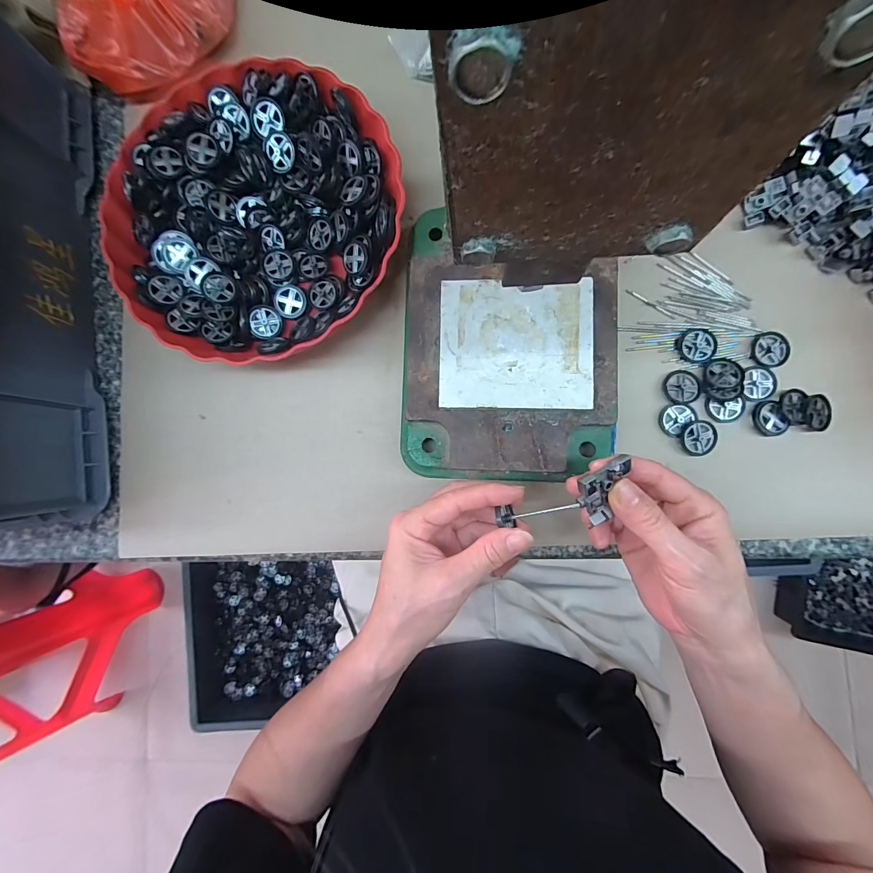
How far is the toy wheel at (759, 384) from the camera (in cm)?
29.8
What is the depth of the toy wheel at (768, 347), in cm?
29.8
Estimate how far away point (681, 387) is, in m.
0.301
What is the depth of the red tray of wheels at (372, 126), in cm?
32.6
